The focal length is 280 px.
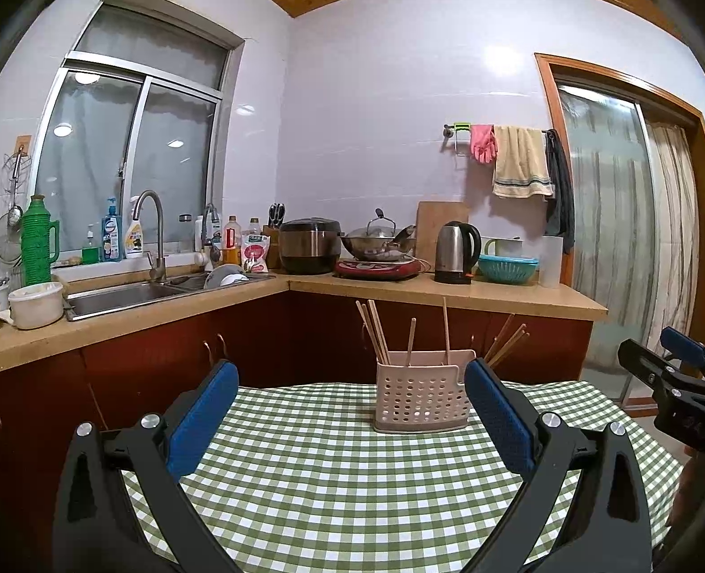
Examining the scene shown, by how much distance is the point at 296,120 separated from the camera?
158.4cm

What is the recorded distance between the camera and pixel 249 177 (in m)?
1.507

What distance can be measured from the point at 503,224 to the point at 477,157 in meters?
0.348

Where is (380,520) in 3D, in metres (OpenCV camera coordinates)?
(0.037, 0.307, 0.262)

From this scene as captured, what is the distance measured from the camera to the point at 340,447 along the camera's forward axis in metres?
0.418

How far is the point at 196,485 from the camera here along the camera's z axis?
28.1 centimetres

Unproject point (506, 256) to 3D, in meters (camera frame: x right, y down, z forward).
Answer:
(0.642, -0.125, 1.022)

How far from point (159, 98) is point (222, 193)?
0.748 m

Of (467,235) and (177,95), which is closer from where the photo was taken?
(467,235)

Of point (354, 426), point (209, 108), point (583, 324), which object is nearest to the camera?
point (354, 426)

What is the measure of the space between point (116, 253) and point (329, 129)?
135.5 cm

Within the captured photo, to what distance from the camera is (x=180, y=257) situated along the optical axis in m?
1.136

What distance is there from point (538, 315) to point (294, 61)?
2198mm

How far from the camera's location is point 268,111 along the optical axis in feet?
5.014

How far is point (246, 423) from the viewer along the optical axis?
1.524ft

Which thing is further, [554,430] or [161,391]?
[161,391]

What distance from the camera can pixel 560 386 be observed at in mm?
538

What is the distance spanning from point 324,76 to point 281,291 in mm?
1485

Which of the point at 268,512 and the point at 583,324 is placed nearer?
the point at 268,512

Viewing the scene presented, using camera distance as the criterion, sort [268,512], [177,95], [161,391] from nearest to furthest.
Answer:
1. [268,512]
2. [161,391]
3. [177,95]

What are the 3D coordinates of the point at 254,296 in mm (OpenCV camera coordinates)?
(-324, 33, 873)

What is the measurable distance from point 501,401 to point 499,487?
0.378 m

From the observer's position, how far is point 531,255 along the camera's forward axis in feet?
3.699
